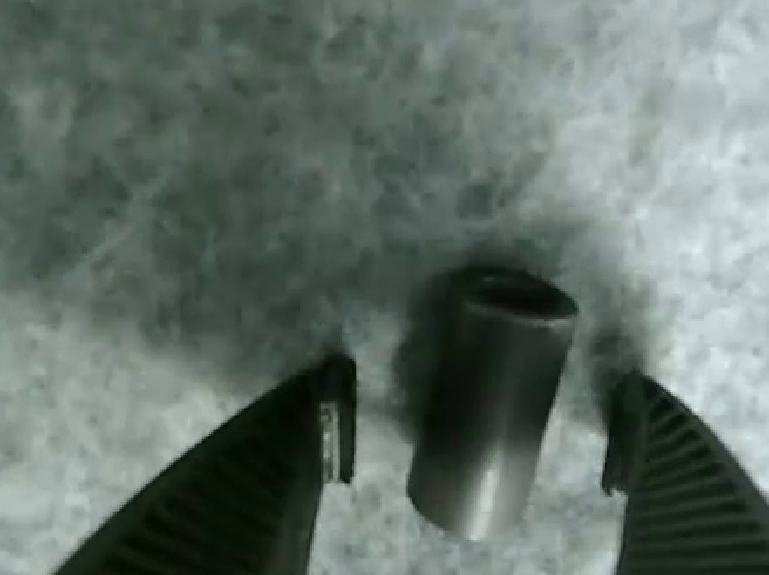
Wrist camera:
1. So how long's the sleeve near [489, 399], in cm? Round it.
~4 centimetres
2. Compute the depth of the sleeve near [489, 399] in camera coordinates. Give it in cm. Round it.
~10 centimetres
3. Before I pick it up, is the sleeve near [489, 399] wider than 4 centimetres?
no
